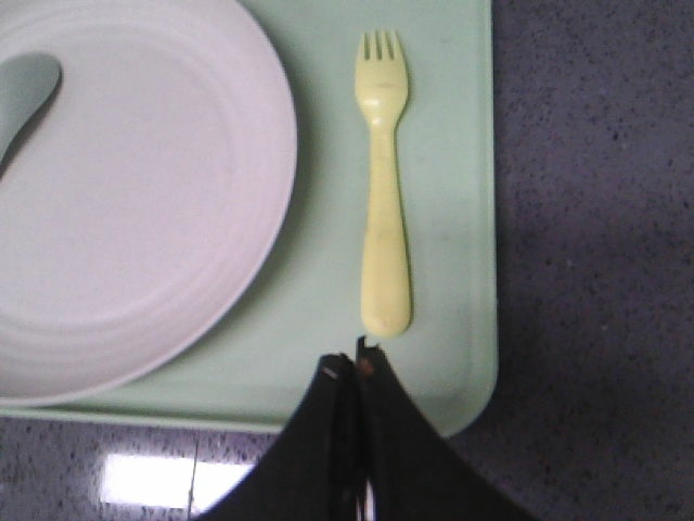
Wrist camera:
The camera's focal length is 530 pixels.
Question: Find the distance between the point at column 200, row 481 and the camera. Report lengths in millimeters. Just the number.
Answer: 234

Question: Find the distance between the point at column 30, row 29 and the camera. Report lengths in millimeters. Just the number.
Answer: 284

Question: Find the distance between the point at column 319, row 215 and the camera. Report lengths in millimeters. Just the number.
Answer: 258

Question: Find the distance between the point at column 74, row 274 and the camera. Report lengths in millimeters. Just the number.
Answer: 260

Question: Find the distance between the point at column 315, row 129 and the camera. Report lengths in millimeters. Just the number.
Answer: 269

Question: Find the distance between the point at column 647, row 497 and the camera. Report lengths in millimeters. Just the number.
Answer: 216

